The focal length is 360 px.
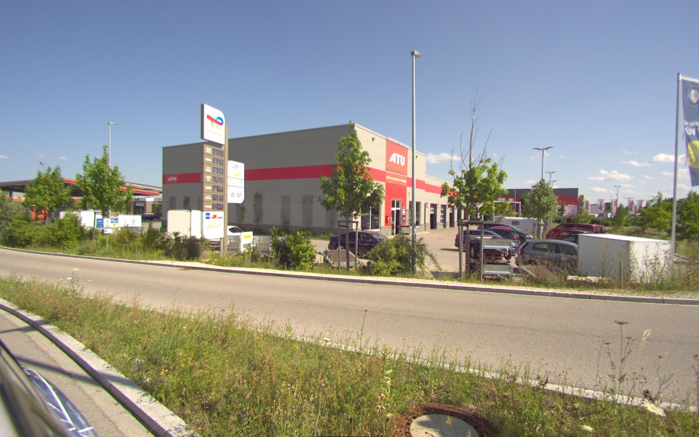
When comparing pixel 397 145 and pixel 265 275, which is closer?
pixel 265 275

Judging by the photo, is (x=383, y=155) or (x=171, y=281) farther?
(x=383, y=155)

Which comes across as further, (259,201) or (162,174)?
(162,174)

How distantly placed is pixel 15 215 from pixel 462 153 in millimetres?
31154

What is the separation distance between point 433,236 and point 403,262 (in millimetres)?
26912

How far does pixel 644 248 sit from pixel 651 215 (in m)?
45.8

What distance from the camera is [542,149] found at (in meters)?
30.1

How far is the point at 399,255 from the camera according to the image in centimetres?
1130

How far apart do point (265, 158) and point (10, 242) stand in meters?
19.2

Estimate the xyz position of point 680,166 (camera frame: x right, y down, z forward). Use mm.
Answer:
(12396, -1801, 13379)

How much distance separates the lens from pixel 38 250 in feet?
65.0

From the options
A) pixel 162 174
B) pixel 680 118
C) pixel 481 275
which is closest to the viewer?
pixel 481 275

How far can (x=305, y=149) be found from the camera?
3096 cm

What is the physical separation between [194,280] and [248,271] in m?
1.70

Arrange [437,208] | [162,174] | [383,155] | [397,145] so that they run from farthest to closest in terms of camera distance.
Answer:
[437,208]
[162,174]
[397,145]
[383,155]

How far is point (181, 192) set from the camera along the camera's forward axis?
39.6m

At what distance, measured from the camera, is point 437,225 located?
5189 cm

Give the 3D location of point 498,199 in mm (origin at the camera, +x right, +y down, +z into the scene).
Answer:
(4528, -517, 10634)

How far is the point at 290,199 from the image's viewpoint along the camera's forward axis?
1253 inches

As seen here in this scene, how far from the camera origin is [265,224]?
33.3 m

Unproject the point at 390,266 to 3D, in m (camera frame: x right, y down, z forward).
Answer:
(1.41, 1.46, 10.97)

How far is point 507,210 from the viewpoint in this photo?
10.7 metres

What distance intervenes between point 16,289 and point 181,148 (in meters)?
35.1
